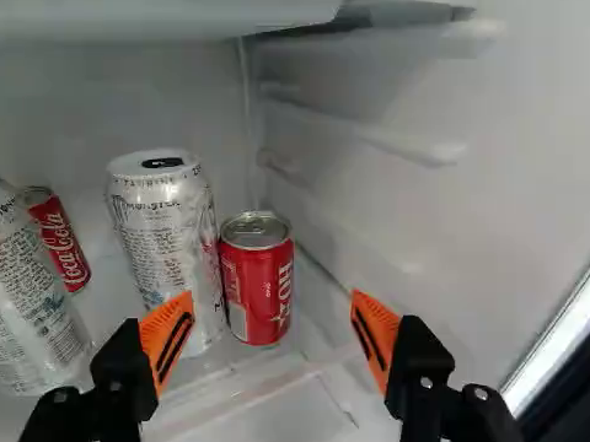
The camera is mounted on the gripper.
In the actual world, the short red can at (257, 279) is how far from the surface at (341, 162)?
approx. 0.131 m
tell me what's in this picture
a gripper with orange fingertips is reaching toward some red and silver drink cans on a white surface inside what looks like a fridge.
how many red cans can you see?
two
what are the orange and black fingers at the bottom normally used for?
gripping and picking things up
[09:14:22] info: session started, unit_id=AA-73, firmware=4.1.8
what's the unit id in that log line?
the unit id is AA-73.
